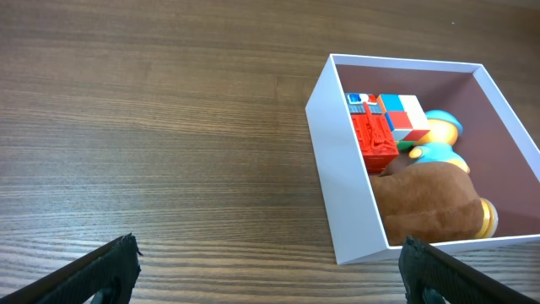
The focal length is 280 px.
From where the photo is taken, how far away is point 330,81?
0.903 feet

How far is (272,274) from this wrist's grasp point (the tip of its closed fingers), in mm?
176

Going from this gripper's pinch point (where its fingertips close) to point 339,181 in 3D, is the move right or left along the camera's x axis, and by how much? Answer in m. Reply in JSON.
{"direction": "right", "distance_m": 0.066}

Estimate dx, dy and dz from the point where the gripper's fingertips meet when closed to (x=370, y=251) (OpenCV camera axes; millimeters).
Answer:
(78, 42, 115)

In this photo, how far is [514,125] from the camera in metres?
0.279

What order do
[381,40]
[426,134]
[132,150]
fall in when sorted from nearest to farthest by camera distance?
[132,150] → [426,134] → [381,40]

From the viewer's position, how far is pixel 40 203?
0.247 meters

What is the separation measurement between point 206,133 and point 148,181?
79 millimetres

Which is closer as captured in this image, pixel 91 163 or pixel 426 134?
pixel 91 163

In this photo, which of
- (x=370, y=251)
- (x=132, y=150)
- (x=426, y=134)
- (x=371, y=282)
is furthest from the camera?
(x=426, y=134)

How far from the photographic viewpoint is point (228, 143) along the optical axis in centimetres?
31.0

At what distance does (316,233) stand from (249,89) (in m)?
0.193

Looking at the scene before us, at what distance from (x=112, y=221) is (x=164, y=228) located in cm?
4.7

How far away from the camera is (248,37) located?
0.400 metres

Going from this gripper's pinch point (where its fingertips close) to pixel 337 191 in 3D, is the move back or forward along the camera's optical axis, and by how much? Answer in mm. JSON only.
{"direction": "forward", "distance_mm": 168}

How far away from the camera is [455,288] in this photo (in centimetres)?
6.8

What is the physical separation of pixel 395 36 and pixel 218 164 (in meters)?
0.379

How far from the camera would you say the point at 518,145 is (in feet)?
0.899

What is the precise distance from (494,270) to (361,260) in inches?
6.62

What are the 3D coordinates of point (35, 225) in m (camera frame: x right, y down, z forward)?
(-0.207, 0.064, 0.239)

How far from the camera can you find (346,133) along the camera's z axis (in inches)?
9.60

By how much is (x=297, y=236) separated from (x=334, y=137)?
0.105 meters

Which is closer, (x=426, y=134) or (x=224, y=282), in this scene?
(x=224, y=282)

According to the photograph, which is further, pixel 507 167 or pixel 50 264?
pixel 507 167

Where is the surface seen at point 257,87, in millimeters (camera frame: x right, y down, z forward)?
(-17, -85, 357)

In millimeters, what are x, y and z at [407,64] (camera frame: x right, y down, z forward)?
(150, -97, 299)

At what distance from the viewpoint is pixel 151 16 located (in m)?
0.389
